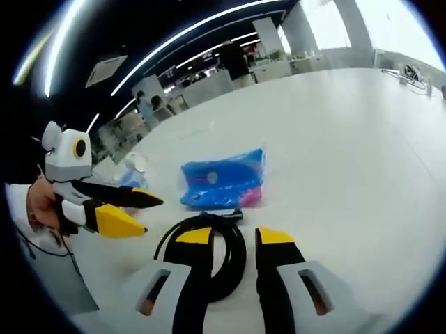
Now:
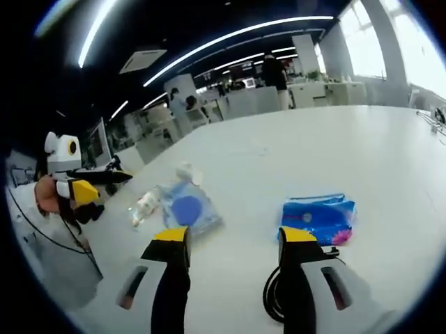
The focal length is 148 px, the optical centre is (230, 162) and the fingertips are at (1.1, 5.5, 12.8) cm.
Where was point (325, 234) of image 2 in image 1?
[231, 195]
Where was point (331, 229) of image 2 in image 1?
[239, 189]
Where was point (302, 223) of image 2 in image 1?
[208, 185]
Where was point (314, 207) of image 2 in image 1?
[218, 165]
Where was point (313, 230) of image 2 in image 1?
[219, 191]
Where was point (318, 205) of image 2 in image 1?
[221, 162]
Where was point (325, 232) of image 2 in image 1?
[231, 193]
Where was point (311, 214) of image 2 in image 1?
[217, 173]
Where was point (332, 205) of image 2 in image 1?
[238, 159]
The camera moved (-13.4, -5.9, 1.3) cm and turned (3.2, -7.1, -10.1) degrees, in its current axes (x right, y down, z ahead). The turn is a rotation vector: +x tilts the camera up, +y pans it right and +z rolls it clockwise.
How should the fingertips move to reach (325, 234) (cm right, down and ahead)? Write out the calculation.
Match in image 1: (231, 195)
Lens distortion: too large to triangulate
Depth by eye: about 17.9 cm
Right of the camera: about 15.1 cm
Down from the camera: about 11.5 cm
Offset = (right, down, depth) - fingertips = (15.1, 11.5, 17.9) - (1.1, 5.5, 12.8) = (14.0, 6.0, 5.1) cm
Between the fingers? no
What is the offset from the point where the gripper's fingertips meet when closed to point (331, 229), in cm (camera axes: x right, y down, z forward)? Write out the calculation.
Match in image 1: (239, 189)
Lens distortion: too large to triangulate
Depth by eye: about 18.0 cm
Right of the camera: about 16.3 cm
Down from the camera: about 10.9 cm
Offset = (right, down, depth) - fingertips = (16.3, 10.9, 18.0) - (1.1, 5.5, 12.8) = (15.2, 5.4, 5.2) cm
Between the fingers? no
